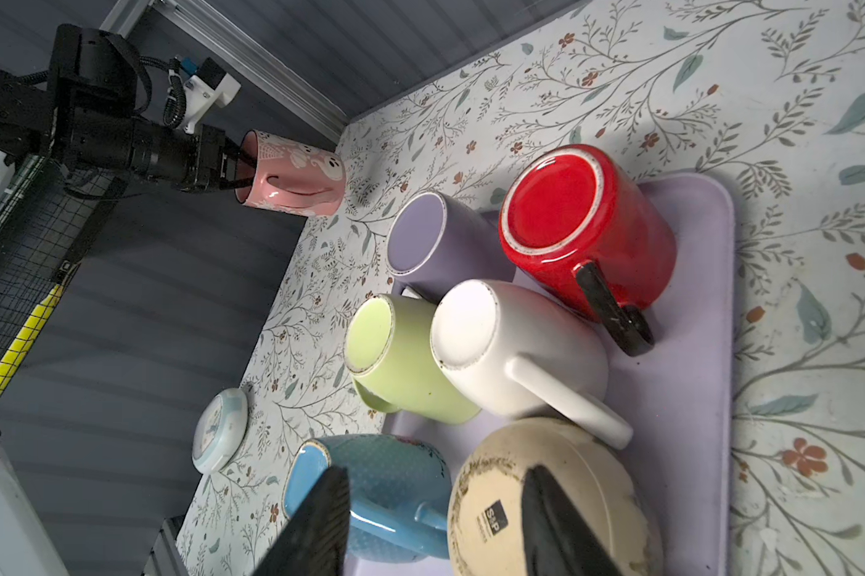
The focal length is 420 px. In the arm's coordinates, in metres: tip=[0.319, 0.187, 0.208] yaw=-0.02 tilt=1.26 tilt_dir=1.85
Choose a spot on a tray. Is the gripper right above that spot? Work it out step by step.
Tray: at (669, 386)
Going straight down, the gripper lands at: (691, 549)
Offset right in the image: about 0.016 m, after correcting for the viewing angle (in raw pixels, the point is left of the landing spot)
Offset up in the image: about 0.073 m
Image right, in the arm's axes = (cos(yaw), sin(yaw)) = (cos(-0.02), sin(-0.02)) = (1.000, -0.020)
Image up, in the arm's axes = (-sin(yaw), cos(yaw)) = (0.020, 1.000)
Move = offset right * image right + offset up * image up = 0.016 * (1.000, -0.020) + 0.073 * (0.020, 1.000) = (0.017, 0.073) m
Target = tip + move = (0.319, 0.187) + (0.017, 0.073) = (0.336, 0.260) m
Distance to move = sqrt(0.017^2 + 0.073^2) = 0.075 m
Lined up (within 0.02 m)? 0.075 >= 0.02, so no
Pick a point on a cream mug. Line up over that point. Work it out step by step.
Cream mug: at (516, 353)
Going straight down, the gripper lands at: (691, 549)
Offset right in the image: about -0.034 m
Offset up in the image: about 0.079 m
Image right, in the arm's axes = (cos(yaw), sin(yaw)) = (cos(-0.02), sin(-0.02)) = (1.000, -0.020)
Image up, in the arm's axes = (-sin(yaw), cos(yaw)) = (0.020, 1.000)
Move = offset right * image right + offset up * image up = -0.034 * (1.000, -0.020) + 0.079 * (0.020, 1.000) = (-0.032, 0.080) m
Target = tip + move = (0.319, 0.187) + (-0.032, 0.080) = (0.287, 0.267) m
Distance to move = sqrt((-0.032)^2 + 0.080^2) = 0.086 m
Lined up to begin with (within 0.02 m)? 0.086 >= 0.02, so no
